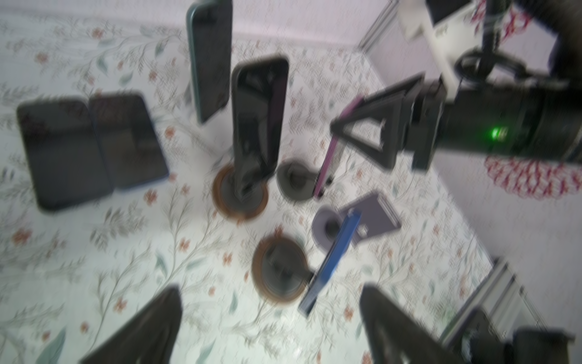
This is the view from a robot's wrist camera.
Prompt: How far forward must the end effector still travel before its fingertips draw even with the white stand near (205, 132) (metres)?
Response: 0.286 m along the approach axis.

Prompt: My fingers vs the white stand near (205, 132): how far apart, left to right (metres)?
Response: Best guess: 0.113 m left.

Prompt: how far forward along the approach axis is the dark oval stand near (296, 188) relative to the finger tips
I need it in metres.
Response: About 0.274 m along the axis.

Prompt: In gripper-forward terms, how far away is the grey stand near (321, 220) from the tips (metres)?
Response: Around 0.245 m to go.

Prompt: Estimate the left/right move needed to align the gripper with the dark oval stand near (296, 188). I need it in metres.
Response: Should be 0.045 m right.

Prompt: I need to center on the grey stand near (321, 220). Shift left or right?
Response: It's right for the grey stand near (321, 220).

